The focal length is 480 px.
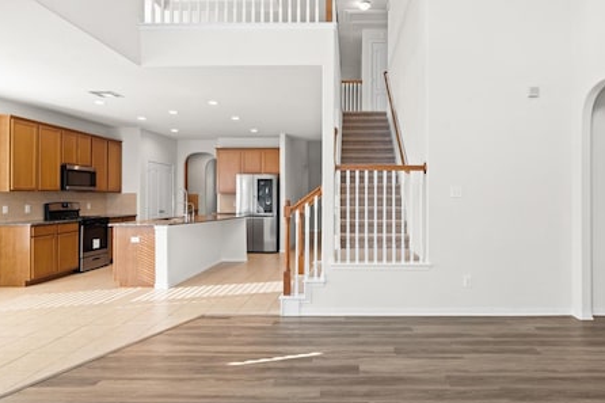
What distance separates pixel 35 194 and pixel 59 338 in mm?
4364

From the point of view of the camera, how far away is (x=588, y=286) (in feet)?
14.0

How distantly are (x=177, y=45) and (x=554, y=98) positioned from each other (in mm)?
3821

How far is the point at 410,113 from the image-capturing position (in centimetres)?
615

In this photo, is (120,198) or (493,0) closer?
(493,0)

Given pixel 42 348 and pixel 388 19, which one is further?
pixel 388 19

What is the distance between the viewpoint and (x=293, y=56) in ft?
16.0

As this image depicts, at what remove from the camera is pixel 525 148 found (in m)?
4.46

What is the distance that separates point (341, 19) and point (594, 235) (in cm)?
704

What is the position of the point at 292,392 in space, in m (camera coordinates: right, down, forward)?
(-0.05, 1.11, 2.83)

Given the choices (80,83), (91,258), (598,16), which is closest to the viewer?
(598,16)

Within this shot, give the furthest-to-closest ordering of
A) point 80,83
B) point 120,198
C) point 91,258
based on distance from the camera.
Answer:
point 120,198
point 91,258
point 80,83

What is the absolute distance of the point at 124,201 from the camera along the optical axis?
979 cm

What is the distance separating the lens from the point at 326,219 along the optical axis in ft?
15.2

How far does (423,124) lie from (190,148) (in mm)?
8071

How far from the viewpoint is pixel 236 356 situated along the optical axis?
11.6 ft

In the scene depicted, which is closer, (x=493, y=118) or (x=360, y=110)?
(x=493, y=118)

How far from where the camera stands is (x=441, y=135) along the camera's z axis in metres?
4.55

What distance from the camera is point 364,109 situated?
9985mm

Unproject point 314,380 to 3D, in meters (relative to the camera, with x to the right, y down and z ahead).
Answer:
(0.08, 1.11, 3.00)

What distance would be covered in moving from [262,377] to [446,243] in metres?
2.33

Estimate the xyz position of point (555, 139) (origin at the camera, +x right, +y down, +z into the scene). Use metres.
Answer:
(2.48, -0.61, 4.42)

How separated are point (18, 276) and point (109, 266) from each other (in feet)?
6.10
